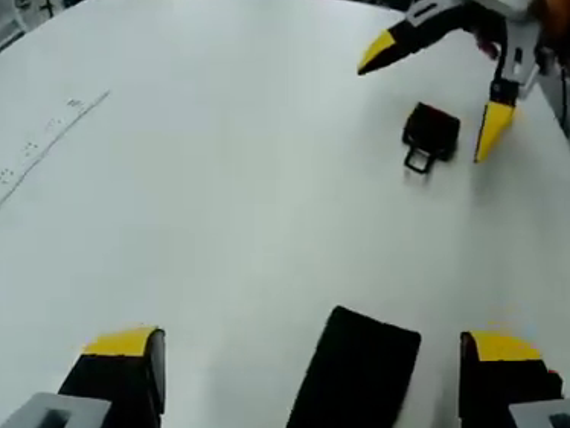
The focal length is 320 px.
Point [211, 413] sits 150 millimetres from the camera.
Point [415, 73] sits 355 millimetres from the camera.
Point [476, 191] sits 242 millimetres from the camera.
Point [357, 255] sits 210 millimetres from the camera.
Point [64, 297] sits 184 millimetres from the camera.
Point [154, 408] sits 78 millimetres from the camera.
